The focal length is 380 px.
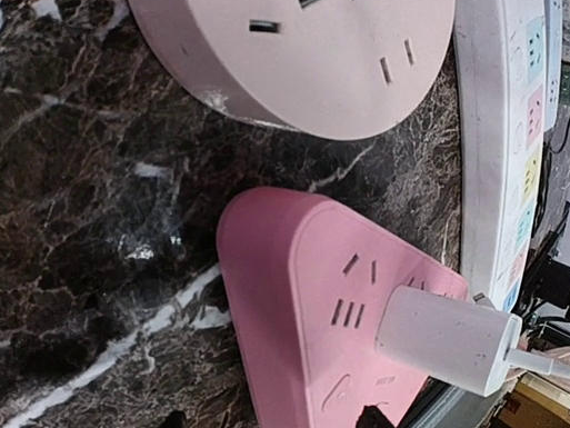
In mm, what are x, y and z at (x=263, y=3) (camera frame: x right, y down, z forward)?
(-4, -41, 67)

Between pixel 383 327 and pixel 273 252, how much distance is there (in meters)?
0.056

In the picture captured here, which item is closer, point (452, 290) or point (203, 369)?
point (203, 369)

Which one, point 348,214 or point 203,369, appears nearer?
point 348,214

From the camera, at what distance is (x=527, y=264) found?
434mm

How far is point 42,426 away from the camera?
9.0 cm

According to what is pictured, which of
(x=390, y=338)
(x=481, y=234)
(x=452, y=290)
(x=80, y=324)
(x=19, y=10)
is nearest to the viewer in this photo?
(x=19, y=10)

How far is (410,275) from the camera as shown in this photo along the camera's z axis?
13.4cm

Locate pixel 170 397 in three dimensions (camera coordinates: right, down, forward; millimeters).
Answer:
(-40, 65, 120)

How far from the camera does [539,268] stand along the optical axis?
1.540ft

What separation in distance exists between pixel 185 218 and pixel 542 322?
0.722m

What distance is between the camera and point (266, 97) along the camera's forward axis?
0.243 feet

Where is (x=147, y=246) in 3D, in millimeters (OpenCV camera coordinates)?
(-37, 9, 99)

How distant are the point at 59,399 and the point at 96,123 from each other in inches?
3.25

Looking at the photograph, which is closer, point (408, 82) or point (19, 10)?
point (19, 10)

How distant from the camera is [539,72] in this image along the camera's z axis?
18.0 centimetres

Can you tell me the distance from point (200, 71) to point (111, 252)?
5.2 centimetres

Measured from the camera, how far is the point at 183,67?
0.258 feet

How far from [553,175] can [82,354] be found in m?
0.513

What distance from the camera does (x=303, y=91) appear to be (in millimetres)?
80

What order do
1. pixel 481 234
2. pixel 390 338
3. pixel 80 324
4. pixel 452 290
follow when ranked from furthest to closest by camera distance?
pixel 481 234 → pixel 452 290 → pixel 390 338 → pixel 80 324

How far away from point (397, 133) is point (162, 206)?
0.103 m

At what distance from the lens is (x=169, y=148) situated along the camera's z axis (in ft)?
0.310
